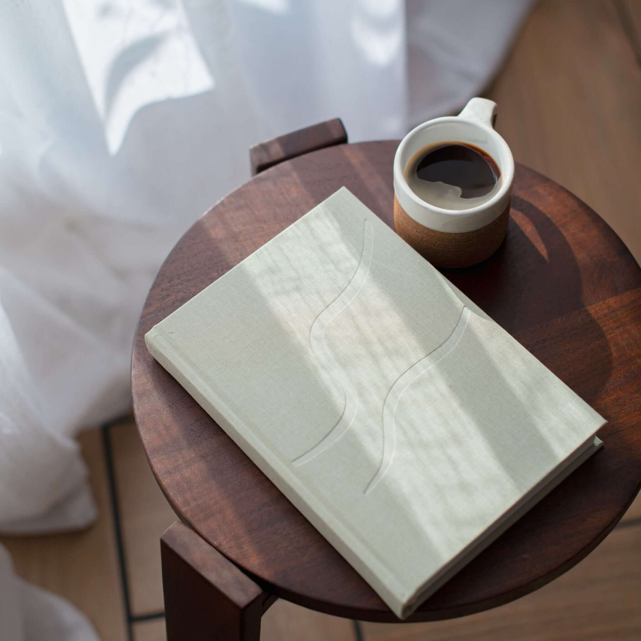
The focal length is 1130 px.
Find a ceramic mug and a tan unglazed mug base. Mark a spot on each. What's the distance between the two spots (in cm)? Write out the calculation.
Ceramic mug: pixel (452, 223), depth: about 73.0 cm
Tan unglazed mug base: pixel (450, 242), depth: about 74.6 cm
Difference across the image: about 1.0 cm
Depth difference = 74.6 - 73.0 = 1.6 cm
Straight-line distance = sqrt(difference across the image^2 + depth difference^2) = sqrt(1.0^2 + 1.6^2) = 1.9 cm
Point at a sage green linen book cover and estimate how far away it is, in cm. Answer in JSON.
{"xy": [376, 395], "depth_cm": 70.1}
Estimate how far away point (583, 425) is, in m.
0.684
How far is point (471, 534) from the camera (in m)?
0.652
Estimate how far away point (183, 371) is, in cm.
71.4
